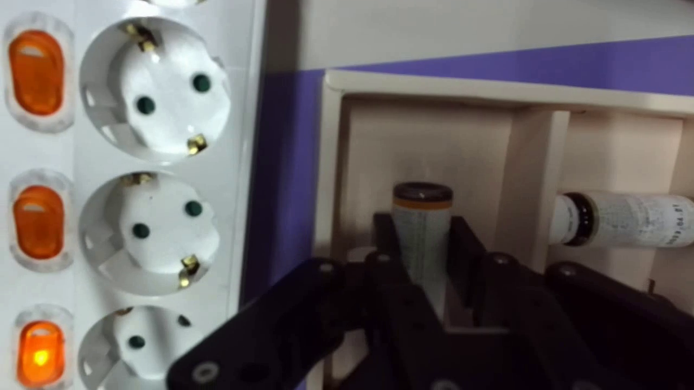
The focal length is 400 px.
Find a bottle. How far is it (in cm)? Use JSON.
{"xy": [601, 218], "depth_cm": 16.5}
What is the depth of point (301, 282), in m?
0.112
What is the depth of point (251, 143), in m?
0.119
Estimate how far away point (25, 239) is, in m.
0.116
